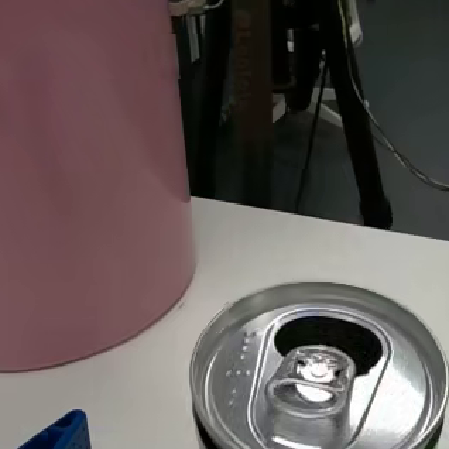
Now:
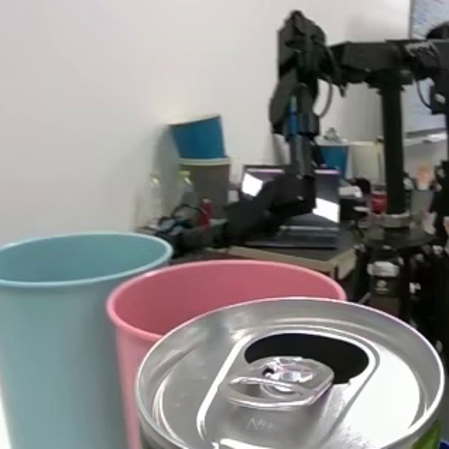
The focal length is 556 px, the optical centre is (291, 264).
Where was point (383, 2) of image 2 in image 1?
out of view
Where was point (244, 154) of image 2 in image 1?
out of view
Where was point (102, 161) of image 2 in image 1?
out of view
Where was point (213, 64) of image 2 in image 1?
out of view
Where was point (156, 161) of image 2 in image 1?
out of view
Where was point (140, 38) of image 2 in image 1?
out of view
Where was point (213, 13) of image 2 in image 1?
out of view
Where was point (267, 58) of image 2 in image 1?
out of view
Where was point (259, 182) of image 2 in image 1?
out of view
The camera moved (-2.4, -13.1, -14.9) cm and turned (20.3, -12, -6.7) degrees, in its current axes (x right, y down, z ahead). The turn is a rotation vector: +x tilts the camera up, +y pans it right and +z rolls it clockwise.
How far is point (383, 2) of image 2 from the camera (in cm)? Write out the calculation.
Match in image 1: out of view, so can't triangulate
Depth ≈ 348.2 cm
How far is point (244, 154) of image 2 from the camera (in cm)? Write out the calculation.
Match in image 1: out of view, so can't triangulate
Depth ≈ 251.5 cm
